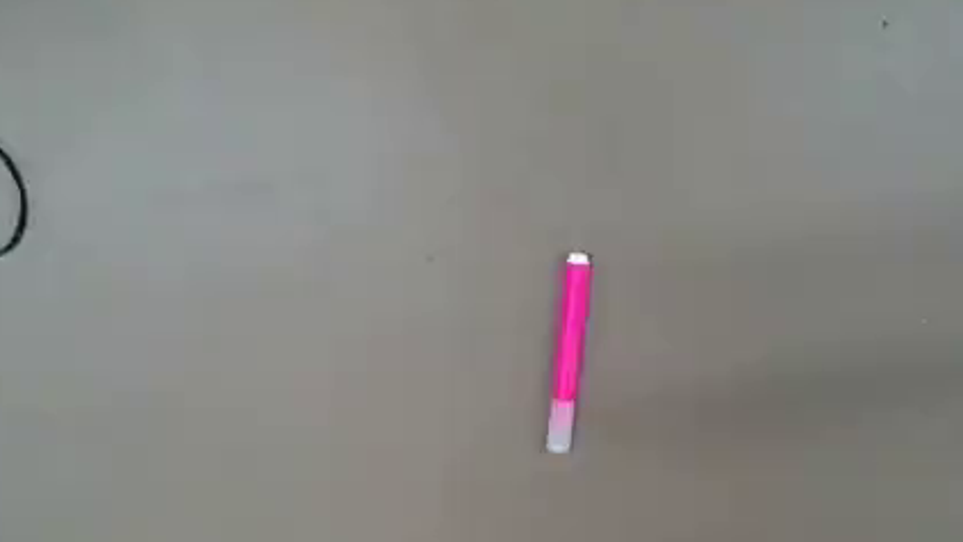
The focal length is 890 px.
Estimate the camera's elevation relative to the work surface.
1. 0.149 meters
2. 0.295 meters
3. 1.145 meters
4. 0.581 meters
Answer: 4
